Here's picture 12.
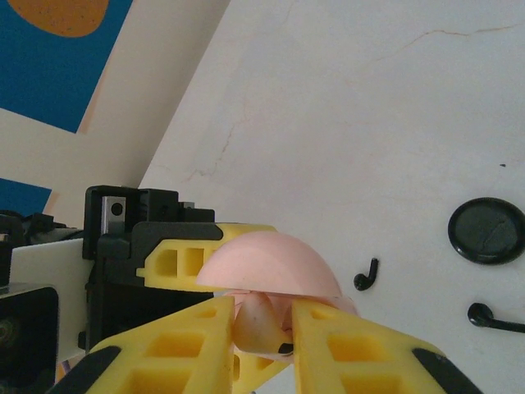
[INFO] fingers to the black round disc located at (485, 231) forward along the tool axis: 0.125 m
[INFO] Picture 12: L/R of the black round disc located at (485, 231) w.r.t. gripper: right
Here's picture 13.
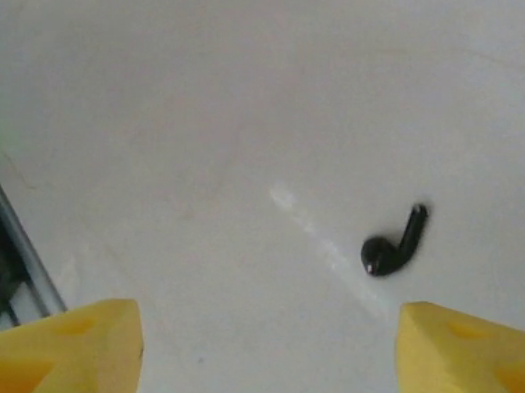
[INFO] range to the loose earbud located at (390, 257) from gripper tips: 0.119 m
